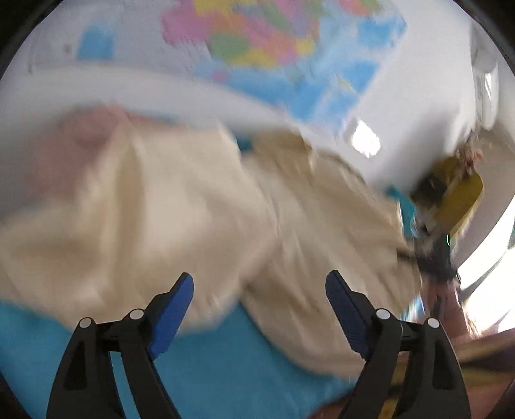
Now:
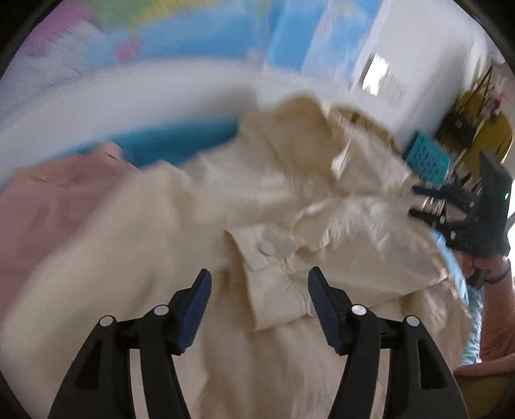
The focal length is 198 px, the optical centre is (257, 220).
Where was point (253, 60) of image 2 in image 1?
[279, 107]
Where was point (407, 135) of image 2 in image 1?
[381, 188]
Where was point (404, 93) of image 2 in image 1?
[379, 151]
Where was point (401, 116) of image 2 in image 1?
[376, 170]
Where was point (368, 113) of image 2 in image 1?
[348, 161]
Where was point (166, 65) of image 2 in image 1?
[234, 93]
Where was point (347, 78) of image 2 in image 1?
[334, 131]
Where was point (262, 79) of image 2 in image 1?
[281, 120]
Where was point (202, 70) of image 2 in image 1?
[251, 104]
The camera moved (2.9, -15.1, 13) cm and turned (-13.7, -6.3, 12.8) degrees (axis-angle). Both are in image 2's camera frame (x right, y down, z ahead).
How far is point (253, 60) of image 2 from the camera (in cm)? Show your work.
Match in image 1: (279, 107)
Lens distortion: too large to triangulate
Depth by eye ≈ 21.7 cm
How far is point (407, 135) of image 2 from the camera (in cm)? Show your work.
Match in image 1: (381, 188)
Lens distortion: too large to triangulate
Depth by eye ≈ 58.4 cm
